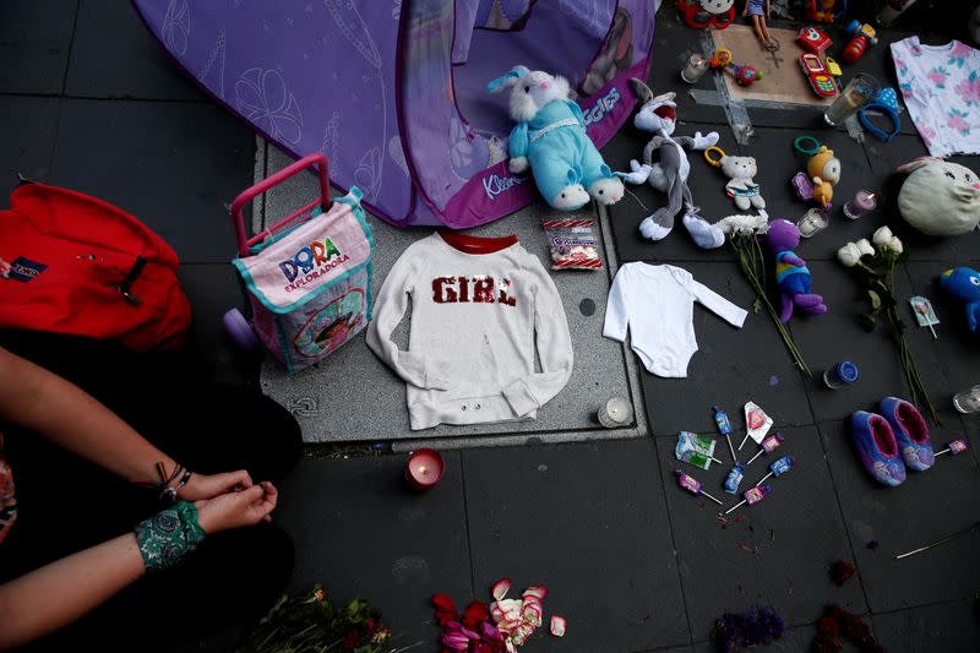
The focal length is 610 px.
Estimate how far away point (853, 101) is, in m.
3.061
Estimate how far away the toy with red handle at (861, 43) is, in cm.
343.2
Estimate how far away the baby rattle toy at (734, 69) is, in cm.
315.6
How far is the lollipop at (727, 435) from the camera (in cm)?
238.7
